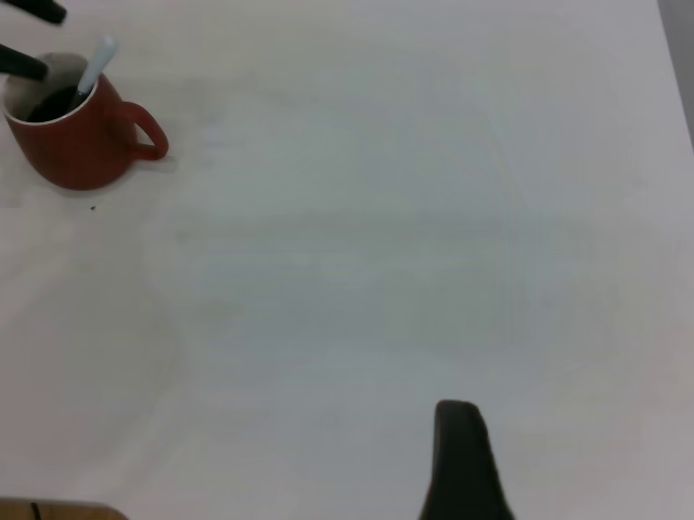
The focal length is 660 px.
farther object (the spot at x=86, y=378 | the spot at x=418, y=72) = spot at x=418, y=72
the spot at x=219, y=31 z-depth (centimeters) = 66.4
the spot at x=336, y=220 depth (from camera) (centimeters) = 55.4
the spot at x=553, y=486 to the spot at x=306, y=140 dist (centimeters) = 34.8
